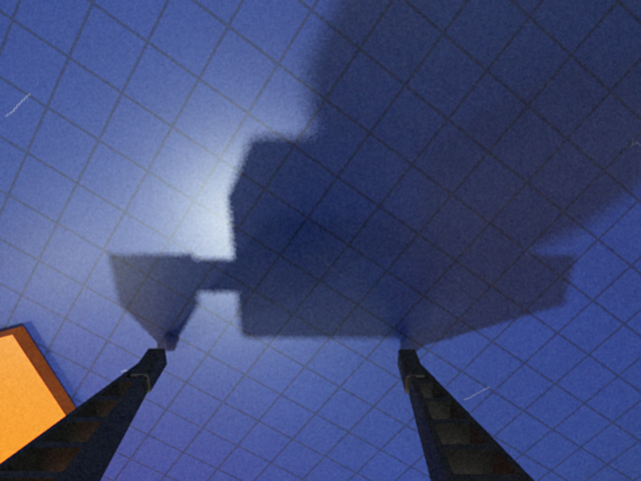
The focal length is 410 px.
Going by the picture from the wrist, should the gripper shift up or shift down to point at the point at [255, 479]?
down
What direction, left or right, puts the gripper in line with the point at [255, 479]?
left
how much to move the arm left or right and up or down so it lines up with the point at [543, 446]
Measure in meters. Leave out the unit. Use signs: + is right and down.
(0.115, 0.052)
